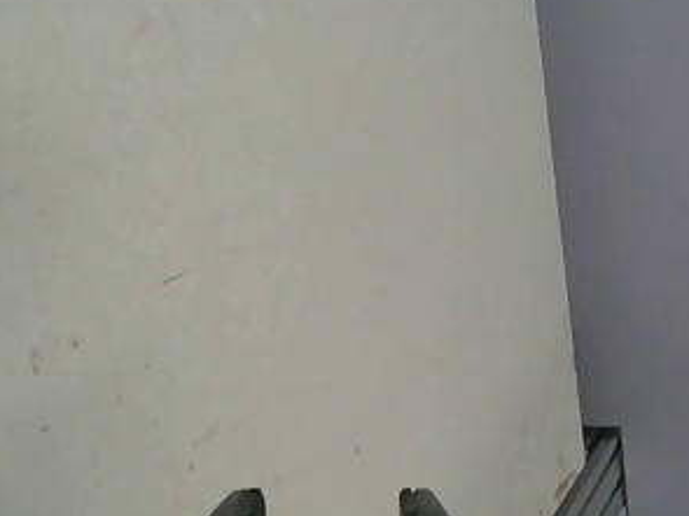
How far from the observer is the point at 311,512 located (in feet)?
1.245

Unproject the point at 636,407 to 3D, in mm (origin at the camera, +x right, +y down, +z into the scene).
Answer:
(243, 125, 740)

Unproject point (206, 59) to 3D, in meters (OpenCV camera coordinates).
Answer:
(-0.049, -0.070, 0.338)

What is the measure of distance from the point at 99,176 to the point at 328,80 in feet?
0.468

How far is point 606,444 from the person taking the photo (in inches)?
29.11

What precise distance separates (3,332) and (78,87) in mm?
79

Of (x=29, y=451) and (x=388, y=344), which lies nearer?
(x=29, y=451)

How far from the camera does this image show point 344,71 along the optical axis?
16.40 inches

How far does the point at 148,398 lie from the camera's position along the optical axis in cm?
30.3

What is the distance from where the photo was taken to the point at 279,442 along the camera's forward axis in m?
0.362

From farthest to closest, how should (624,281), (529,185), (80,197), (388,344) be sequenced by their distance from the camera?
1. (624,281)
2. (529,185)
3. (388,344)
4. (80,197)

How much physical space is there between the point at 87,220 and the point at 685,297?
532 mm

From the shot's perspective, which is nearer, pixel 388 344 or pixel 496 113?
pixel 388 344

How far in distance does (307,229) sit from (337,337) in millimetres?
51

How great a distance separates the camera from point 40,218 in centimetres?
27.1

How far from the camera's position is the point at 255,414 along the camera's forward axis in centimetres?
35.1

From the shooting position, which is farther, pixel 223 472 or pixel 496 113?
pixel 496 113

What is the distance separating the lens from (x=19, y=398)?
26.1 centimetres

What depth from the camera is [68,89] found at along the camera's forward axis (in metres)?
0.282

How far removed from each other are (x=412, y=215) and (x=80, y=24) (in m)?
0.218

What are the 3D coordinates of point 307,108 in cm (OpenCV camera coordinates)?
(-1.5, -6.2, 38.9)

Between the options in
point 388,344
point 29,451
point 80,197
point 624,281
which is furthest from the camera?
point 624,281

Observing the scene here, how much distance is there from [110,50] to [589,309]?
524mm
